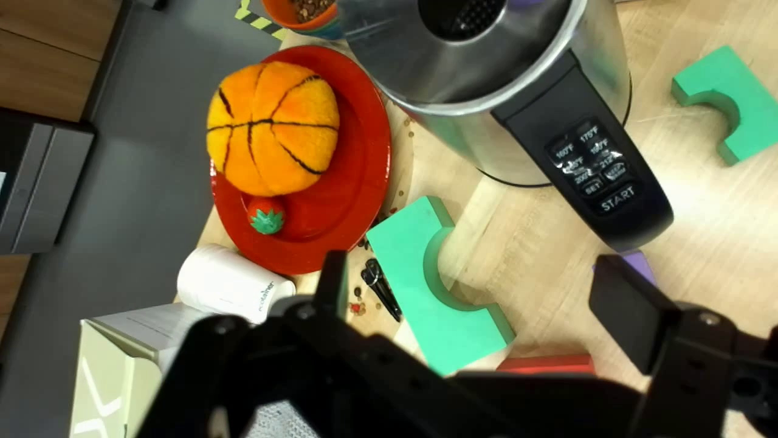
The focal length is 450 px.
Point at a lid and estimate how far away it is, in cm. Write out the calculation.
Pixel: (441, 50)
Endpoints: (353, 51), (543, 51)
Span in the image = 543 − 353 = 190 px
Actual span ≈ 8.3 cm
Depth = focal length × actual span ÷ span in the image = 450 × 8.3 ÷ 190 = 19.7 cm
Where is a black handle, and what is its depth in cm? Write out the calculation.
Pixel: (563, 123)
Endpoints: (532, 84), (653, 238)
Span in the image = √((653 − 532)² + (238 − 84)²) = 196 px
Actual span ≈ 9.3 cm
Depth = focal length × actual span ÷ span in the image = 450 × 9.3 ÷ 196 = 21.4 cm
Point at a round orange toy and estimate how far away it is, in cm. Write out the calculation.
Pixel: (274, 117)
Endpoints: (263, 196), (281, 62)
Span in the image = √((281 − 263)² + (196 − 62)²) = 135 px
Actual span ≈ 13.6 cm
Depth = focal length × actual span ÷ span in the image = 450 × 13.6 ÷ 135 = 45.3 cm
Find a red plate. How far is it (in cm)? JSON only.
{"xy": [333, 208], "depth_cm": 49.9}
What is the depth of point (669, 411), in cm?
7.6
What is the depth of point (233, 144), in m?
0.438
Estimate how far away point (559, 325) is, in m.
0.394
